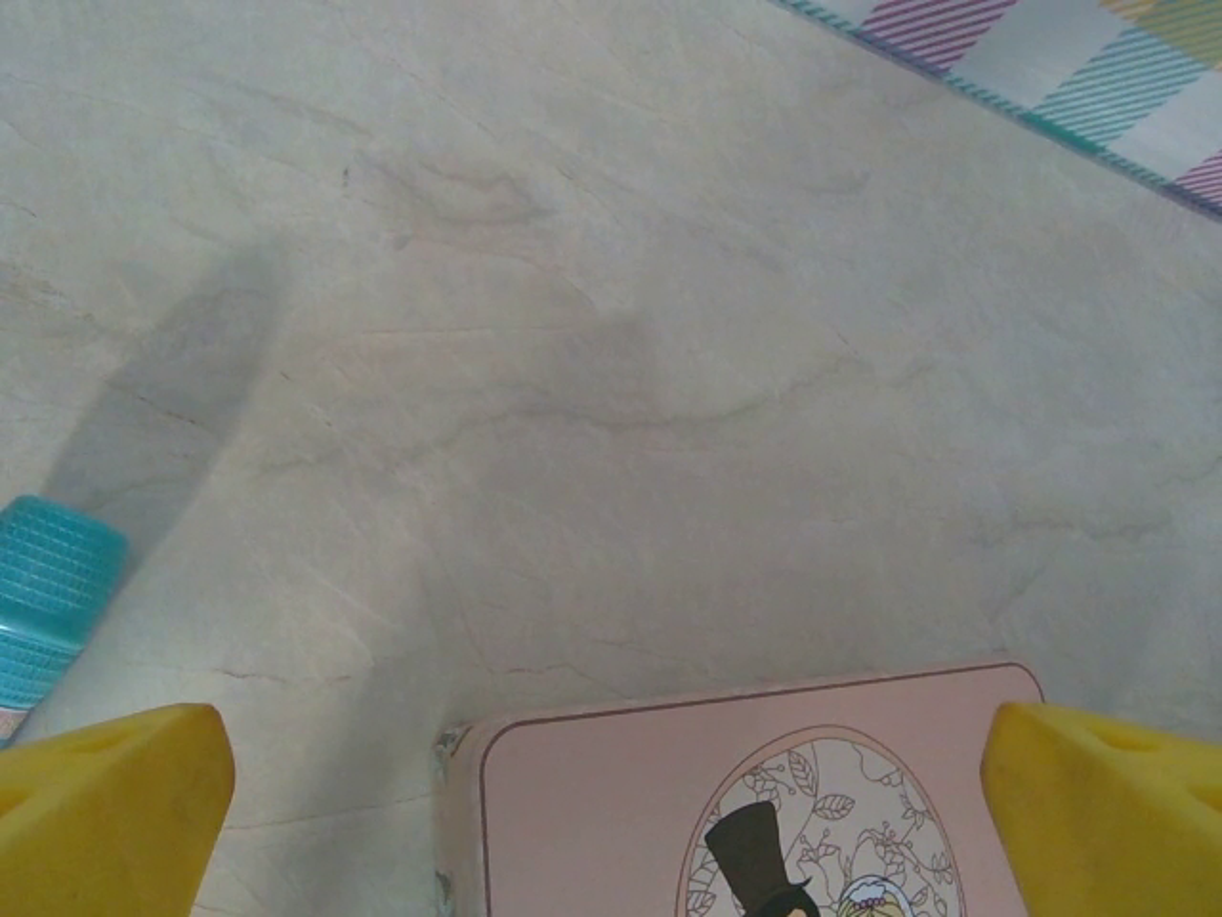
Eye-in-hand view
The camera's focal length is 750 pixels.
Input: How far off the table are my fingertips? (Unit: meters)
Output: 0.230
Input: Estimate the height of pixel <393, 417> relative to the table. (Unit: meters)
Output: 0.000
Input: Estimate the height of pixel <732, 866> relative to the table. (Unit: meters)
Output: 0.086
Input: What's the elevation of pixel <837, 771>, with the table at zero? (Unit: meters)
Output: 0.086
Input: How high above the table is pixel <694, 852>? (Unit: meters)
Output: 0.085
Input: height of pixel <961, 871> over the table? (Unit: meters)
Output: 0.085
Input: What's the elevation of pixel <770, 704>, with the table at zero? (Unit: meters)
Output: 0.085
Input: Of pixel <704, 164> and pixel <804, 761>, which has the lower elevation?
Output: pixel <704, 164>
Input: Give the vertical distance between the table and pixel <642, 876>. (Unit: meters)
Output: 0.085
